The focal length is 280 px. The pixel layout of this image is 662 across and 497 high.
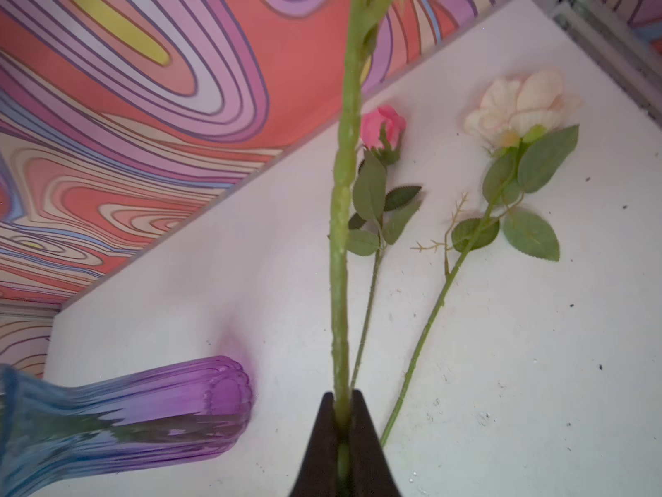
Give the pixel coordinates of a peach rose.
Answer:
(516,108)

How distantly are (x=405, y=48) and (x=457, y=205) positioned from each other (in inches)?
9.37

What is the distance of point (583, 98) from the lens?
0.261 meters

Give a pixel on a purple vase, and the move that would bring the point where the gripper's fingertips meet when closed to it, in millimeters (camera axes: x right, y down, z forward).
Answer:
(151, 409), offset (-167, 89, 168)

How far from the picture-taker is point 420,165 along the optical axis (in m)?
0.328

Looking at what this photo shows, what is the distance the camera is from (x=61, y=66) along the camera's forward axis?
33.2cm

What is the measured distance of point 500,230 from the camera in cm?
26.7

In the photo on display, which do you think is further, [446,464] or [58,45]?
[58,45]

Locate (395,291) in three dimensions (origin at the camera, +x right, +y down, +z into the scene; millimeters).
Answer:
(71, 44, 301)

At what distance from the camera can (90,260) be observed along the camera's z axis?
0.634 meters

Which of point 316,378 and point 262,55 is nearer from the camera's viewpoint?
point 316,378

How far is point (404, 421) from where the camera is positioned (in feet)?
0.862

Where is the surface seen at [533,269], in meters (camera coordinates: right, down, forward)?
(0.182, 0.018, 0.244)

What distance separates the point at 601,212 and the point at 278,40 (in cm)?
38.6

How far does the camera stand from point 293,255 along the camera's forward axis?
38.8 cm

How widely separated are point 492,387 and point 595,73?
29.7cm

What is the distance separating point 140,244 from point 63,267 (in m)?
0.186

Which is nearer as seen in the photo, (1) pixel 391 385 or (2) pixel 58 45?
(1) pixel 391 385

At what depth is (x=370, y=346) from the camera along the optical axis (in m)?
0.299

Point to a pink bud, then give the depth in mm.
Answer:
(381,120), 318 mm
